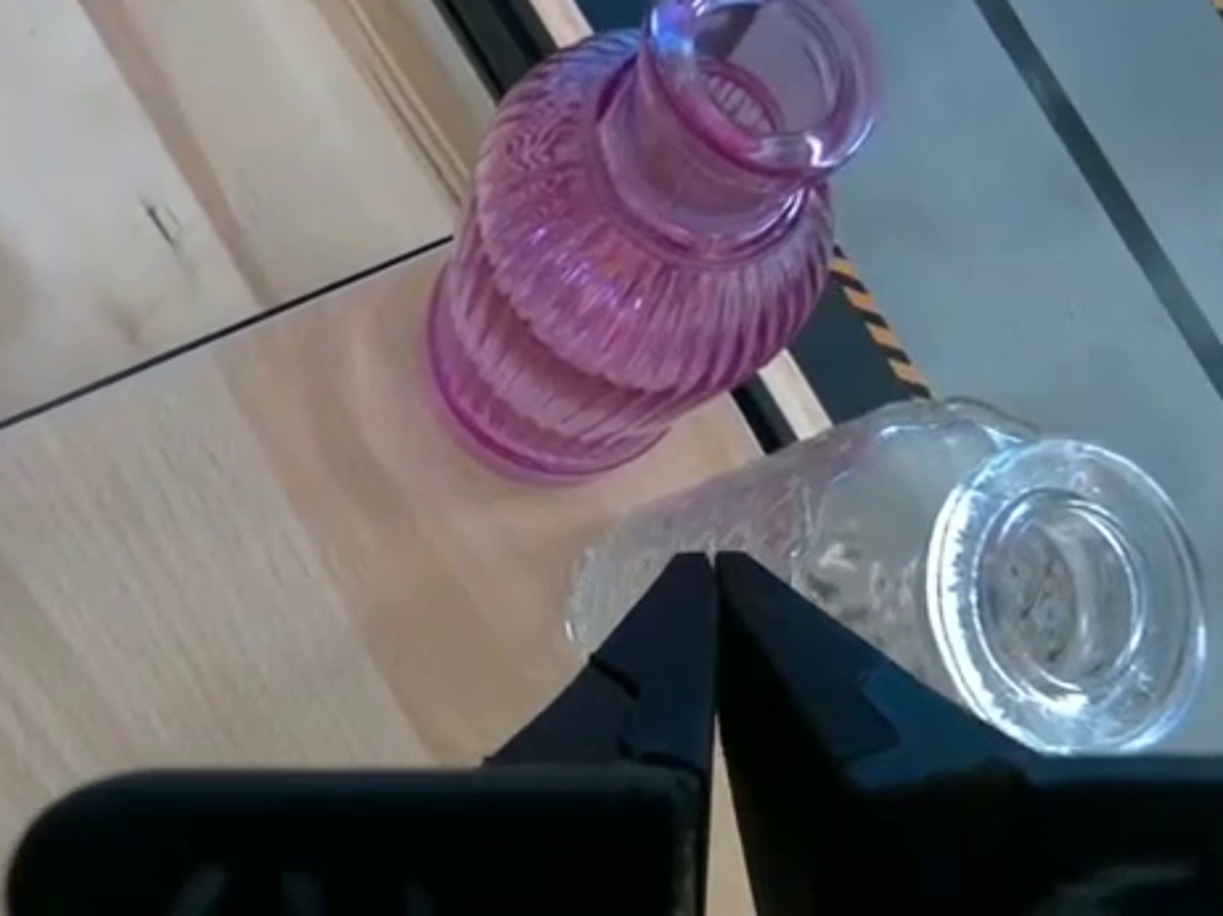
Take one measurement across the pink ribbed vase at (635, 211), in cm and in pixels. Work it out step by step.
Real size ≈ 5.7 cm
Edges: (481, 157), (830, 281)
Size in pixels = √((830 - 481)² + (281 - 157)²) = 370 px
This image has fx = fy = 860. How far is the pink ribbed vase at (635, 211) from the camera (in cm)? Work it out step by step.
Distance from the camera = focal length · real size / size in pixels = 860 · 5.7 / 370 = 13.2 cm
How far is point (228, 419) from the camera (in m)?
0.193
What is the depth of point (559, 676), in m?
0.204
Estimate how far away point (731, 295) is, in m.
0.125
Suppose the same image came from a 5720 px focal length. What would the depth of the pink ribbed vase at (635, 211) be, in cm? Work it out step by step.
Distance from the camera = focal length · real size / size in pixels = 5720 · 5.7 / 370 = 88.1 cm
